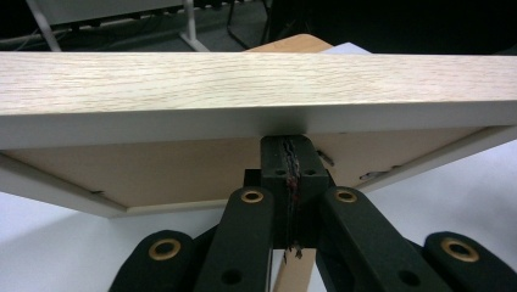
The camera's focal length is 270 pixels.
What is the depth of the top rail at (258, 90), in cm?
8.9
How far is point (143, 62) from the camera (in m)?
0.08
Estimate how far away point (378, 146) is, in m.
0.16
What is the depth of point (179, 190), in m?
0.21
